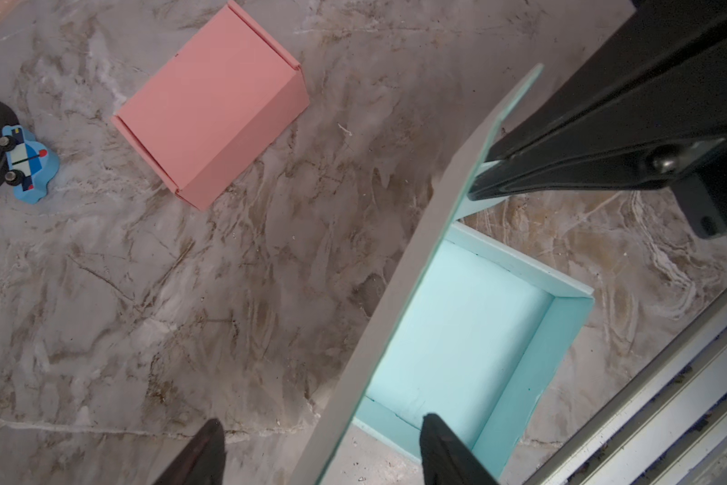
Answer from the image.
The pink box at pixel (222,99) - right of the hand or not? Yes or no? no
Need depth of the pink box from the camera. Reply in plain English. Along the camera's viewing axis, the pink box is 272 mm out.
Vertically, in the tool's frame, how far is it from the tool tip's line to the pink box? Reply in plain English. In the wrist view, the vertical jog that puts the tool tip in line with the pink box is 87 mm up.
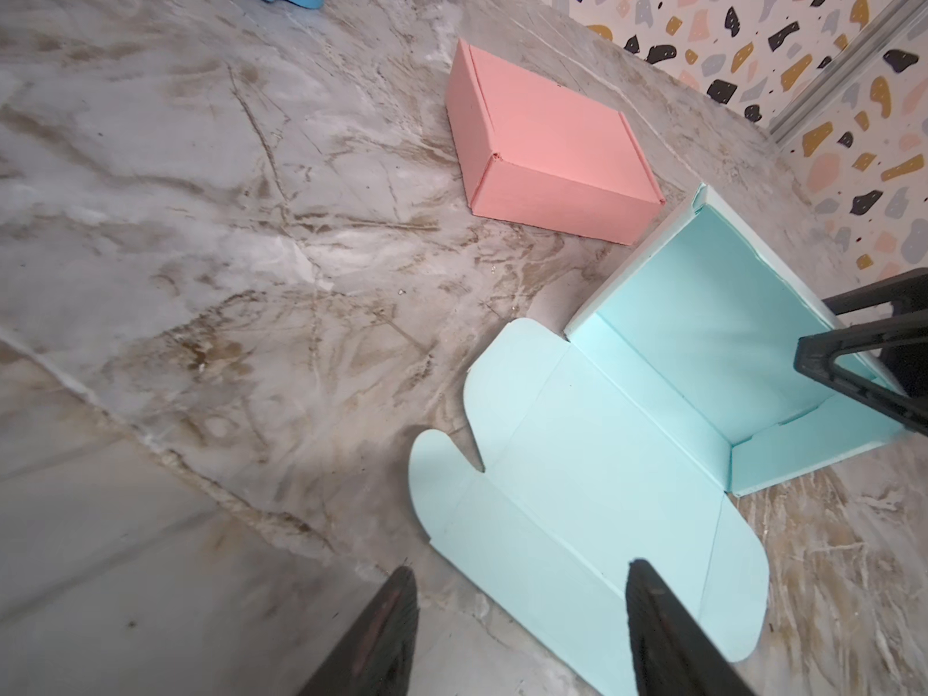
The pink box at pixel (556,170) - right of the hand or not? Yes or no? yes
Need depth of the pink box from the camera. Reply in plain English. Along the camera's viewing axis, the pink box is 254 mm out.
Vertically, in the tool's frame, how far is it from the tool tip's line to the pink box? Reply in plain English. In the wrist view, the vertical jog that puts the tool tip in line with the pink box is 80 mm up.
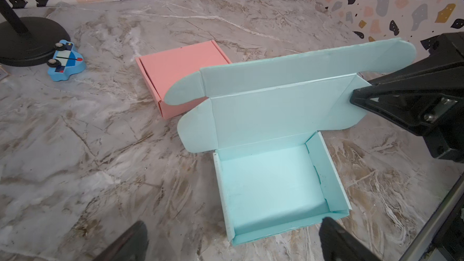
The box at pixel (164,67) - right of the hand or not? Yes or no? no
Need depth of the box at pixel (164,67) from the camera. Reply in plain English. Along the camera's viewing axis, the box at pixel (164,67) is 304 mm out.
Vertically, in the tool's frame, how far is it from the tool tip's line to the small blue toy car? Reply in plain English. In the wrist view, the vertical jog that puts the tool tip in line with the small blue toy car is 46 mm up.
